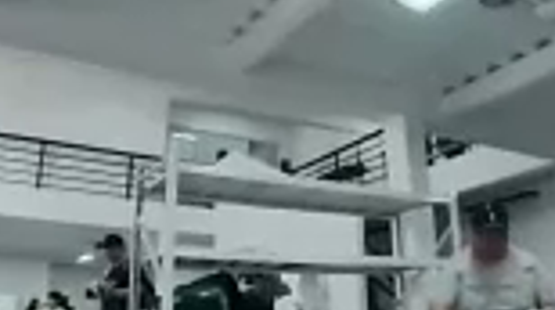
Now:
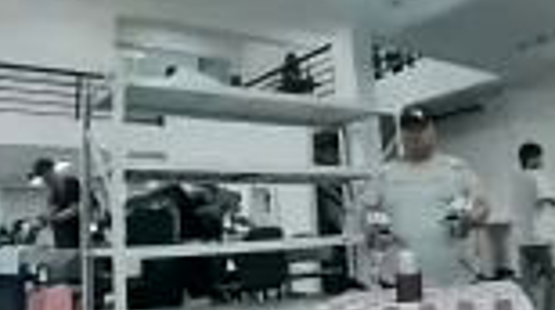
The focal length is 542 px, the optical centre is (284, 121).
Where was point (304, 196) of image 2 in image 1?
[354, 286]
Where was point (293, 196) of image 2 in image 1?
[343, 286]
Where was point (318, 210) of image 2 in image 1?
[369, 301]
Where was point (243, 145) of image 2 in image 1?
[293, 233]
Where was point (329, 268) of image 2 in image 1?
out of view
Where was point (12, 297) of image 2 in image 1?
out of view
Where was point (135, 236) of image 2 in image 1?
out of view
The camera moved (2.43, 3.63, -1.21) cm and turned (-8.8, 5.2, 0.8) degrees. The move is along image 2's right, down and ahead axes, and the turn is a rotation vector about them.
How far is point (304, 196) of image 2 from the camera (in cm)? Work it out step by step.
In image 1: (354, 286)
Lens distortion: small
With the camera's turn undone = (354, 286) rotated by (8.8, -5.2, -0.8) degrees = (304, 197)
Parallax in y = 197 - 196 = 1 px, too small to triangulate
Depth ~ 596.3 cm
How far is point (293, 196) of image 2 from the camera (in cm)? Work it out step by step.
In image 1: (343, 286)
Lens distortion: small
With the camera's turn undone = (343, 286) rotated by (8.8, -5.2, -0.8) degrees = (294, 197)
Parallax in x = 294 - 293 = 1 px, too small to triangulate
Depth ~ 596.2 cm
